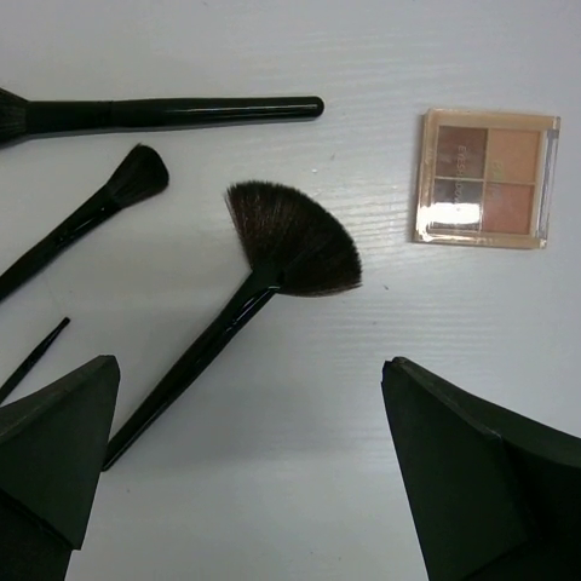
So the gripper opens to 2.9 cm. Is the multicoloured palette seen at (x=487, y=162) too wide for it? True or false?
true

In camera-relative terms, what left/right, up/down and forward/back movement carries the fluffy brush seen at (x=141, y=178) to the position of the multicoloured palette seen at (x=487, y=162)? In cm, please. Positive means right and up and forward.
+18.0, +0.8, -0.1

